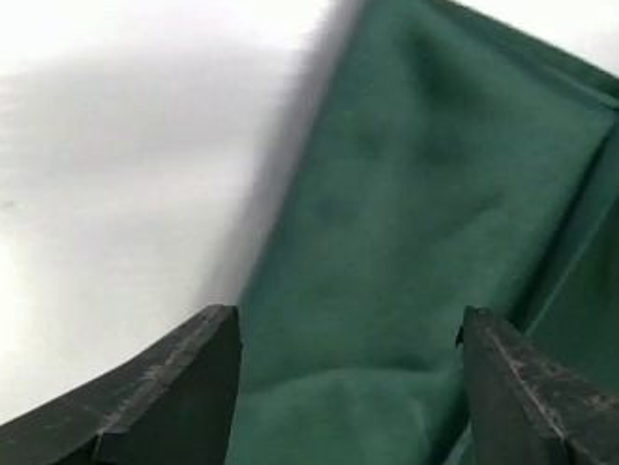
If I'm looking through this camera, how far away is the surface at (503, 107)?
0.213 m
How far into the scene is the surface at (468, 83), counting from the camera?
0.207 m
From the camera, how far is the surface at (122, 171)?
0.193 m
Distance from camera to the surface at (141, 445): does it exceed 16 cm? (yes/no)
no
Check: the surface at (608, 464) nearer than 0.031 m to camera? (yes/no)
no
